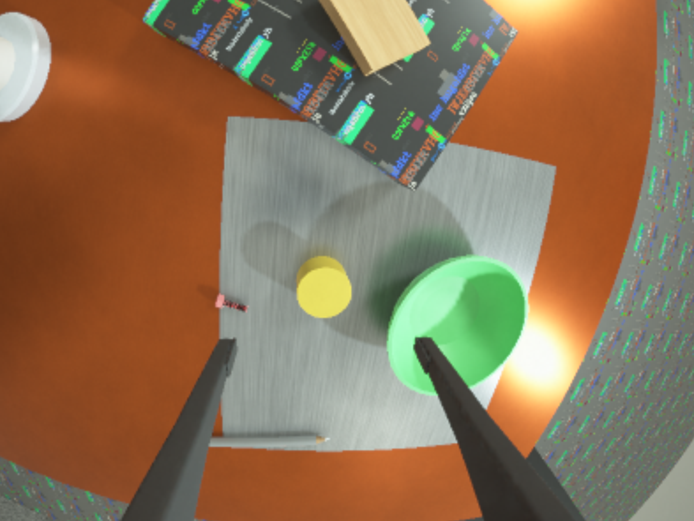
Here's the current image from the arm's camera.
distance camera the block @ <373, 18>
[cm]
17cm
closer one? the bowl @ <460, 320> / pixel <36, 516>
The bowl @ <460, 320>
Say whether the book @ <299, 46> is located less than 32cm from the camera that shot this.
Yes
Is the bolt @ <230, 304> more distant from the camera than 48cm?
No
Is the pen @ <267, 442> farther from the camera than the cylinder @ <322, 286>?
Yes
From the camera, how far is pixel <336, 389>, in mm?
307mm
